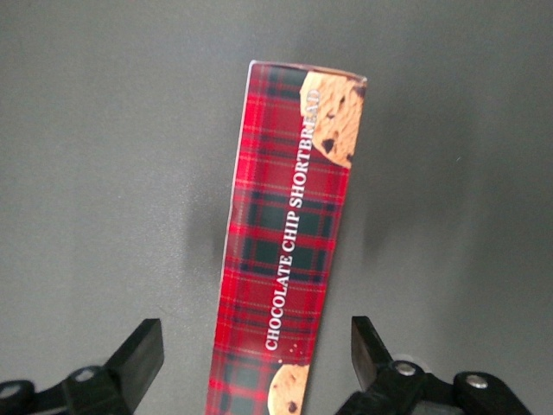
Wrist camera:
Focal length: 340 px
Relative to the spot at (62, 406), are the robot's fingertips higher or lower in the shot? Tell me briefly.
In the shot, the robot's fingertips appear higher than the spot at (62, 406).
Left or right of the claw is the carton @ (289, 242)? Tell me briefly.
Compared with the jaws, the carton @ (289, 242) is off to the right.
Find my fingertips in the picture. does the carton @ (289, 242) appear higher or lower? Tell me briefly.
The carton @ (289, 242) is higher in the picture.
